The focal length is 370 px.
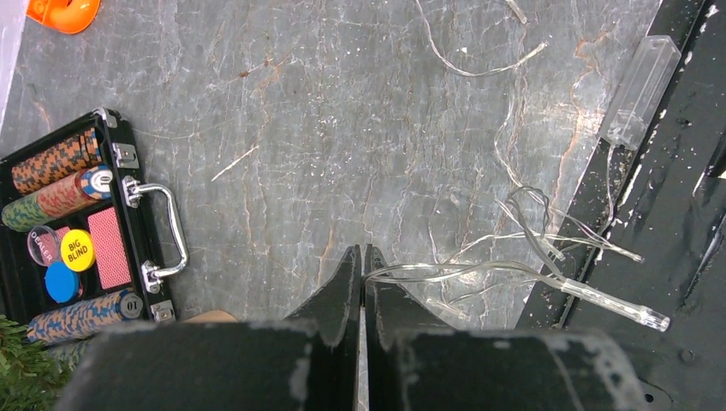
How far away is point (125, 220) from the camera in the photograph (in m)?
0.394

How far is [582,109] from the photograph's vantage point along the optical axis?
0.286 meters

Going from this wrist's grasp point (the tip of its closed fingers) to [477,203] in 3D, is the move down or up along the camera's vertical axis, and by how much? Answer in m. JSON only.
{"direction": "up", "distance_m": 0.022}

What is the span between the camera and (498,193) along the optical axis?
307mm

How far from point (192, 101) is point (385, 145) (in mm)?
230

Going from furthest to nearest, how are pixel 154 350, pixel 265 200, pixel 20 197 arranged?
pixel 20 197, pixel 265 200, pixel 154 350

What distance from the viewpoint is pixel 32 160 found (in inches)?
17.24

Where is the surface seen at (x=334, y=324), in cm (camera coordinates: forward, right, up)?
(7.6, -0.7, -2.4)

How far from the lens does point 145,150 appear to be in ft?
1.416

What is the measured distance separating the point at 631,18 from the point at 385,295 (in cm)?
31.0

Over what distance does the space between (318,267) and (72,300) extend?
1.079 feet

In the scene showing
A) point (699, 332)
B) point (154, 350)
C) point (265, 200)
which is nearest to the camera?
point (154, 350)

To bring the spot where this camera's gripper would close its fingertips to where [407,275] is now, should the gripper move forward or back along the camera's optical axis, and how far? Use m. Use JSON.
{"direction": "forward", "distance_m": 0.185}

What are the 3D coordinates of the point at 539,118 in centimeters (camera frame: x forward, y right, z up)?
(29.6, 13.7, 7.1)

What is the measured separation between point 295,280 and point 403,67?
22.7 centimetres

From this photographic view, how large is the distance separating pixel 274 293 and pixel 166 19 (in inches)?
13.07

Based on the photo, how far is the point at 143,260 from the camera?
394mm

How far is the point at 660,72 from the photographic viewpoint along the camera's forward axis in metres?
0.266

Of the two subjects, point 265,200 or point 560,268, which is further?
point 265,200

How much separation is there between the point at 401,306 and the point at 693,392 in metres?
0.303

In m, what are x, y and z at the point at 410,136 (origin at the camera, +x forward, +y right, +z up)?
(0.330, 0.037, 0.063)

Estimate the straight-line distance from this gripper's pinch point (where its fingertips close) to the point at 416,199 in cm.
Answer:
18.7

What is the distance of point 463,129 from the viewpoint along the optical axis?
31.5 cm

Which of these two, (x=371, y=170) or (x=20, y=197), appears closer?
(x=371, y=170)

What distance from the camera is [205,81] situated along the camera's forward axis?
401mm

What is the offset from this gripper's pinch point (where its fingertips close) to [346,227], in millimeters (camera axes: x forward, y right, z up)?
(203, -20, -1)
